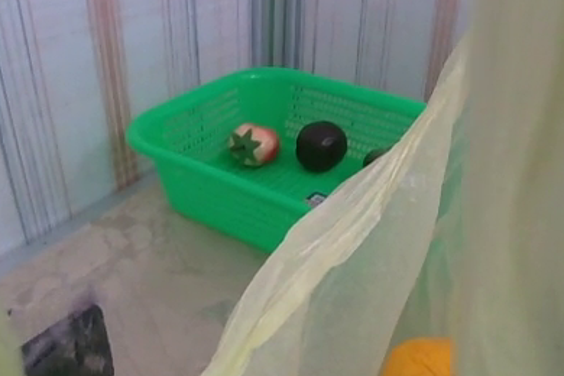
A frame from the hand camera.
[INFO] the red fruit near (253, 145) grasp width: 6 centimetres.
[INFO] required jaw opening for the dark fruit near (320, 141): 6 centimetres.
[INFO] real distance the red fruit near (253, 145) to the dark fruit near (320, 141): 8 centimetres.
